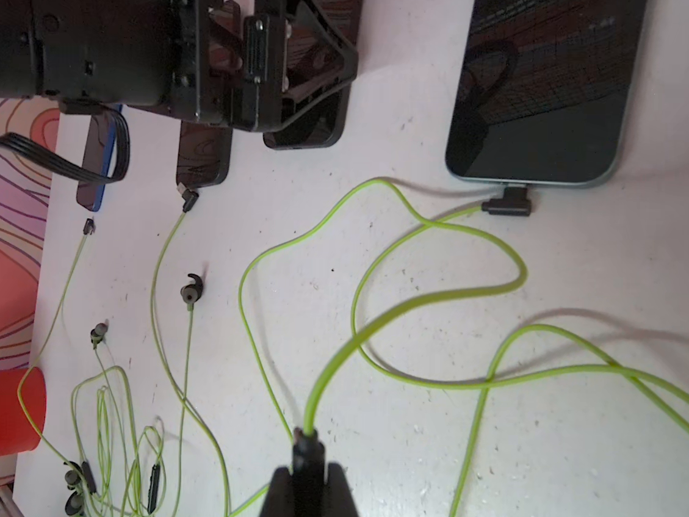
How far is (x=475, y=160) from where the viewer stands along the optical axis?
0.663ft

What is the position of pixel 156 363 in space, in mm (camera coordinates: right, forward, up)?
(-176, 370, -91)

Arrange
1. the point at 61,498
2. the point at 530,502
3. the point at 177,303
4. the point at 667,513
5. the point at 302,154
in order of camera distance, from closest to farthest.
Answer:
the point at 667,513 < the point at 530,502 < the point at 302,154 < the point at 177,303 < the point at 61,498

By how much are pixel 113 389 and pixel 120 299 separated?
88mm

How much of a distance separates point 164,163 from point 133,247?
9.3cm

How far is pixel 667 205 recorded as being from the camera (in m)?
0.164

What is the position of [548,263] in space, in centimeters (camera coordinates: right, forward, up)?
(8.7, 18.5, -0.2)

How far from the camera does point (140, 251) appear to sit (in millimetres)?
413

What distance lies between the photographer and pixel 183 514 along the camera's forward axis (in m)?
0.319

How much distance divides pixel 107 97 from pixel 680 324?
0.256 m

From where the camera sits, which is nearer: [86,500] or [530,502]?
[530,502]

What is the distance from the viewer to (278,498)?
81 millimetres

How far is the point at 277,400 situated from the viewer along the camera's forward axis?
27.2 cm

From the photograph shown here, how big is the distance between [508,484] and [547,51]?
178 millimetres

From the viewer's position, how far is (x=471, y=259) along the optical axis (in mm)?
206

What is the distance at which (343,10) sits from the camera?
26.6 centimetres

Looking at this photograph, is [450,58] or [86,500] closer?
[450,58]

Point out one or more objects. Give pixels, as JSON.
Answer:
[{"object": "yellow-green earphone cable", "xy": [378, 320]}]
